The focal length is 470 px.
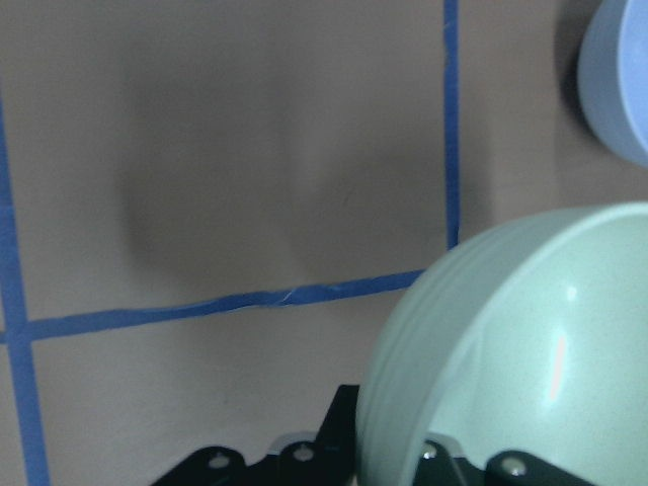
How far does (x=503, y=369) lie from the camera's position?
0.167 meters

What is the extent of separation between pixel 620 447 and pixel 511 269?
114mm

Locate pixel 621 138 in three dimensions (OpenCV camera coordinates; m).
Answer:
(0.170, -0.062, 0.270)

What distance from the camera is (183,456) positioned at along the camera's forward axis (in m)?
0.259

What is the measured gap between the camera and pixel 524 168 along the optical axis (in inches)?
12.00

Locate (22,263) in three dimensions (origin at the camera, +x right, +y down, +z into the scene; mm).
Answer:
(-145, 9, 224)

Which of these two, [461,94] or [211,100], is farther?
[461,94]

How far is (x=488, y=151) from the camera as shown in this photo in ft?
0.969

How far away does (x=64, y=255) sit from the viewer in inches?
9.03

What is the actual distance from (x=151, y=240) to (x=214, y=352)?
0.070m

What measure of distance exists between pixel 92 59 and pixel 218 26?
0.205ft

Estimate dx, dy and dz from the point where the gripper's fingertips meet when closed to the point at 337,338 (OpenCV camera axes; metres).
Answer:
(-0.006, -0.002, 0.119)

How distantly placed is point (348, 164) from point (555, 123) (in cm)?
14.6

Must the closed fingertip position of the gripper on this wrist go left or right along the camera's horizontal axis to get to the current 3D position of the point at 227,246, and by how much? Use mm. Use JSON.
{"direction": "left", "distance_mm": 66}

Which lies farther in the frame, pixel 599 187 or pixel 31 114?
pixel 599 187

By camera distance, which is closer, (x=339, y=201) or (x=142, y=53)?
(x=142, y=53)

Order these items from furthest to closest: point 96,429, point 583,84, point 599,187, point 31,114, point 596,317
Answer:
1. point 599,187
2. point 583,84
3. point 96,429
4. point 31,114
5. point 596,317

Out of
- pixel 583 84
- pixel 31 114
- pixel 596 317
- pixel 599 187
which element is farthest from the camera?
pixel 599 187

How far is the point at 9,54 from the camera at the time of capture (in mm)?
213

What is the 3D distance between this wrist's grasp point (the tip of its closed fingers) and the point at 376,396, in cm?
5.1

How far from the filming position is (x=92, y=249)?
233 millimetres

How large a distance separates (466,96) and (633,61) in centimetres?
12.0

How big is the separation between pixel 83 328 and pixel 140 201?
70mm

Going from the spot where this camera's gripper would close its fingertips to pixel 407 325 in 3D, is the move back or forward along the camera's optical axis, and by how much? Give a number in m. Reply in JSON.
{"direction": "back", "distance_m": 0.046}

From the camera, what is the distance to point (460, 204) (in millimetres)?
294

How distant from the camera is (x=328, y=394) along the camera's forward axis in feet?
0.922

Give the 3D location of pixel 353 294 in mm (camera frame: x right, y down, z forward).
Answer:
(16, 29, 279)
